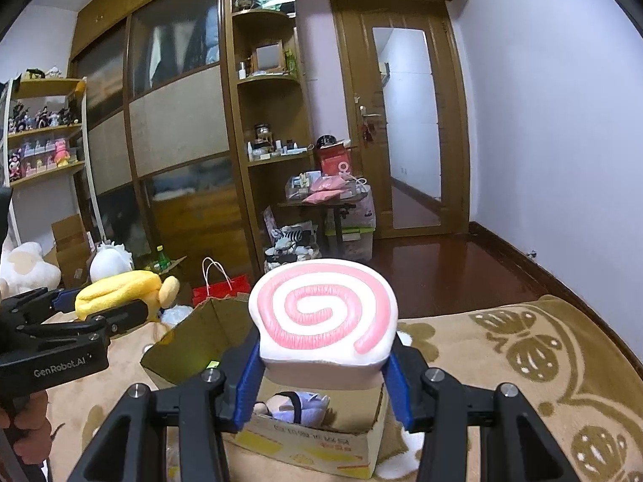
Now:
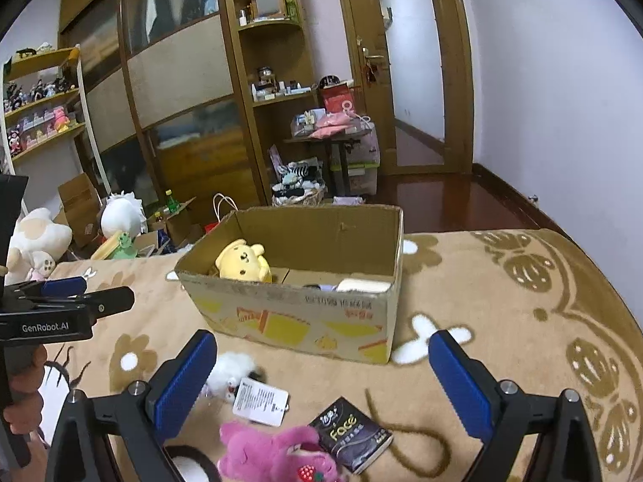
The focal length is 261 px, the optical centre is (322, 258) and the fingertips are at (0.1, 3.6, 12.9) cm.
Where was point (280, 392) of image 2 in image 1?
out of view
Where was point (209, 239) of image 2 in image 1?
[181, 330]
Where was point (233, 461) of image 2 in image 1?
out of view
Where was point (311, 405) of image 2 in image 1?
out of view
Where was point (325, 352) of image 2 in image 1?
[302, 465]
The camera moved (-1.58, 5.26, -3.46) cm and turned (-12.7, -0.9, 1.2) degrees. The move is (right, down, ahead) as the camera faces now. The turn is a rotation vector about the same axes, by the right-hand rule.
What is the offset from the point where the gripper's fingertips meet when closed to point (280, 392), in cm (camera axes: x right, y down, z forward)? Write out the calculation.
Same point in image 1: out of view, so can't triangulate
Depth by eye ~ 23.6 cm
Right of the camera ~ -4.2 cm
Down from the camera ~ 13.5 cm
Offset = (right, down, depth) - fingertips = (-4.2, 13.5, 23.6) - (0.1, 3.6, 12.9) = (-4.3, 9.9, 10.7) cm
Between the fingers? no
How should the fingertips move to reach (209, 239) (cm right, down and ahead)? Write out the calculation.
Same point in image 1: (181, 330)
Lens distortion: too large to triangulate
Depth by eye ~ 32.8 cm
Right of the camera ~ -15.3 cm
Down from the camera ~ -2.6 cm
Offset = (right, down, depth) - fingertips = (-15.3, -2.6, 32.8) - (0.1, 3.6, 12.9) = (-15.4, -6.2, 19.9) cm
Between the fingers? no
